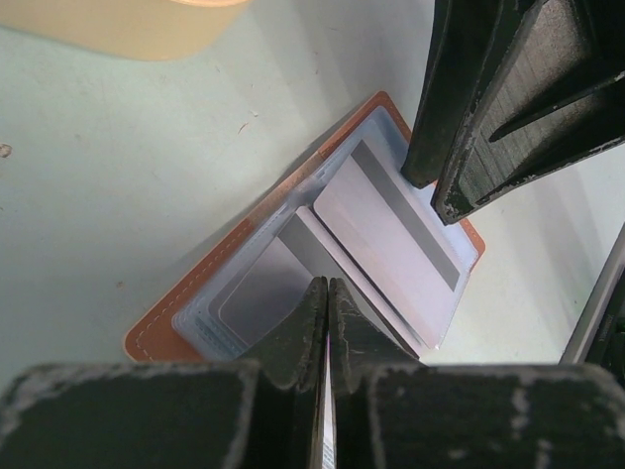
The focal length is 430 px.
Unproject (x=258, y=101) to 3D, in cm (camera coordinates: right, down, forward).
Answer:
(-2.1, -5.1, 16.6)

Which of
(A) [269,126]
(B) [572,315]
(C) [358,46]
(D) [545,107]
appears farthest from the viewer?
(B) [572,315]

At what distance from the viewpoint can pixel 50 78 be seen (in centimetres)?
12.5

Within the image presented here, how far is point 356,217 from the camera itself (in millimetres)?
174

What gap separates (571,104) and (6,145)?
0.587ft

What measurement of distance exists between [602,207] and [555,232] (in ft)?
0.346

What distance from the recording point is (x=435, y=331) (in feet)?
0.636

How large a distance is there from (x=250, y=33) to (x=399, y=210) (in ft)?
0.316

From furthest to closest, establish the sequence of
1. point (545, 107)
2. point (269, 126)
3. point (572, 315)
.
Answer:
point (572, 315) → point (269, 126) → point (545, 107)

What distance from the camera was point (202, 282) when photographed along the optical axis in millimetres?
139

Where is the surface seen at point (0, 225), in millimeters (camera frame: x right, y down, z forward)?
(-81, -2, 114)

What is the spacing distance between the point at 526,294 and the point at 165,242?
0.757ft

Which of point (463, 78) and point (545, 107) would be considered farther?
point (463, 78)

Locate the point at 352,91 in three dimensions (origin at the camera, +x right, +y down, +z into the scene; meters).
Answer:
(0.019, -0.067, 0.198)

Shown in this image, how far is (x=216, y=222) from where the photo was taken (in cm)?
14.9

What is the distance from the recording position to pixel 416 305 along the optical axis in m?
0.189

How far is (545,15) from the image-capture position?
0.129 m

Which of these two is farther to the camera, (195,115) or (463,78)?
(463,78)

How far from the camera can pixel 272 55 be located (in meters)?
0.173

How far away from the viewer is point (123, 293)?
5.07 inches

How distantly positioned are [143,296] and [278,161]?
71mm

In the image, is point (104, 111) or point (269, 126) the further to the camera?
point (269, 126)

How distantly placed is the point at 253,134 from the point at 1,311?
0.096m
